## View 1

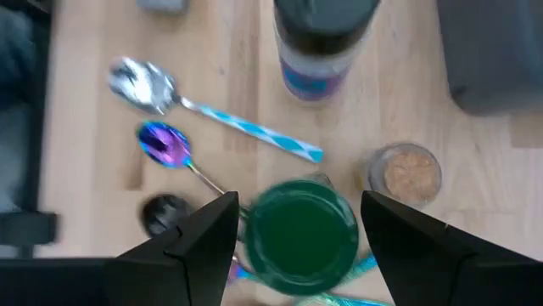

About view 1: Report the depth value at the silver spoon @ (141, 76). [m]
0.206
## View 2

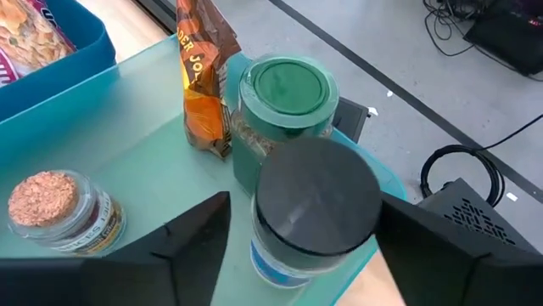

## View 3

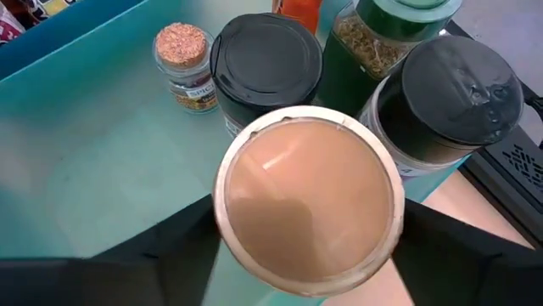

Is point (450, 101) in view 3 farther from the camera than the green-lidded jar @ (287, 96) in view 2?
no
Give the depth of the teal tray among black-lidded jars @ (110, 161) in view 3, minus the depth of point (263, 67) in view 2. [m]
0.076
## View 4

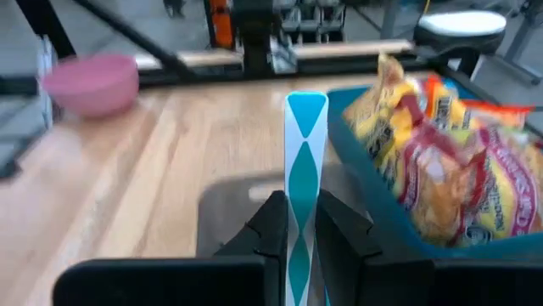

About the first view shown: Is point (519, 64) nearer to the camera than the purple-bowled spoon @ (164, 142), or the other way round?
point (519, 64)
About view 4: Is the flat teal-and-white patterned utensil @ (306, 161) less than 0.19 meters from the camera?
yes
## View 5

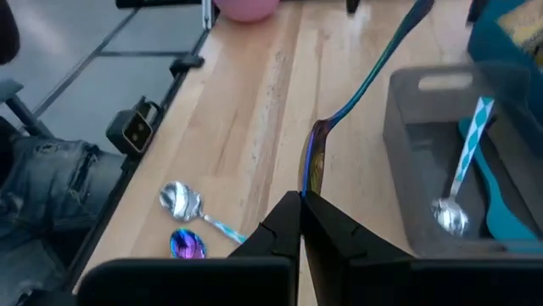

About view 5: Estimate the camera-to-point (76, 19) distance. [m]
2.661
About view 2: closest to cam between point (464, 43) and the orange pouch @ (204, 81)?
orange pouch @ (204, 81)
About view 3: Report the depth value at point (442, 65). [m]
0.096
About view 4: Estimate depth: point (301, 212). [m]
0.098
